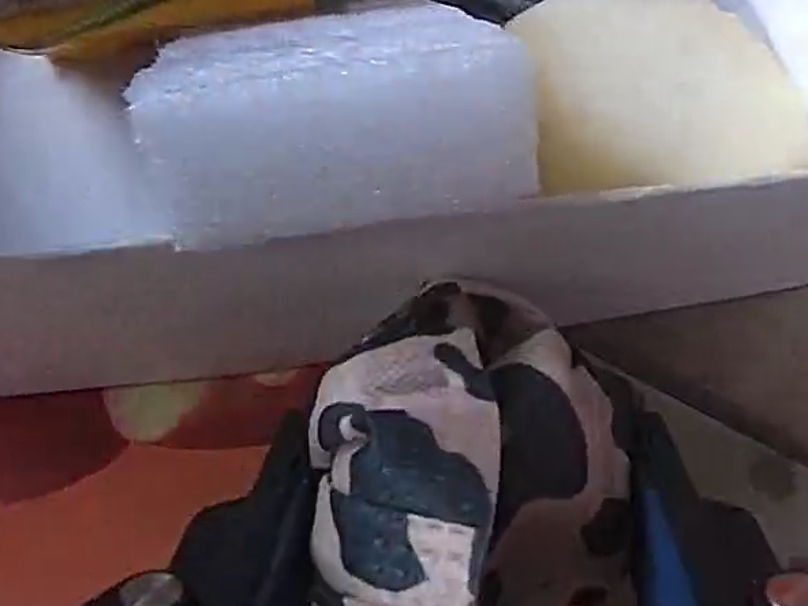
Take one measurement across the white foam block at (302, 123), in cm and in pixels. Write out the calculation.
True size ≈ 4.8 cm
Endpoints: (139, 147), (534, 91)
Size in the image = √((534 - 139)² + (147 - 91)²) = 399 px
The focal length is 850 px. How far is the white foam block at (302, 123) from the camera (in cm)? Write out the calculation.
Distance = focal length · true size / size in the image = 850 · 4.8 / 399 = 10.2 cm
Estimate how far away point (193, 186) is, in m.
0.096
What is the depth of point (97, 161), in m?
0.163
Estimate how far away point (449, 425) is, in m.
0.090
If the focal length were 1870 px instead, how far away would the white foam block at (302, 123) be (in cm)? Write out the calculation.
Distance = focal length · true size / size in the image = 1870 · 4.8 / 399 = 22.5 cm
